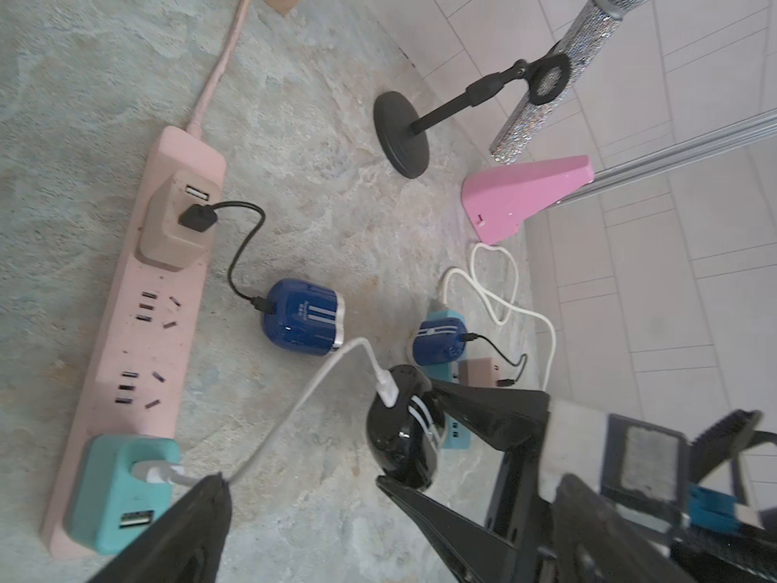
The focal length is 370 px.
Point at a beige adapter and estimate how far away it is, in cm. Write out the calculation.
Pixel: (170, 242)
Edges: (168, 265), (195, 173)
Apparent size = sqrt((195 - 168)**2 + (265 - 173)**2) = 96 px
Real size ~ 4.9 cm
Distance from the camera = focal length * real size / apparent size = 370 * 4.9 / 96 = 18.9 cm
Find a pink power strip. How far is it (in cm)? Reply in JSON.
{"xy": [133, 387], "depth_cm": 20.3}
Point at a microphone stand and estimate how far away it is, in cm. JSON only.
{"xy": [401, 128], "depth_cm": 52.0}
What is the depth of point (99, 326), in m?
0.208
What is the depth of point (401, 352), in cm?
43.9
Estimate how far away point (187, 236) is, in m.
0.195
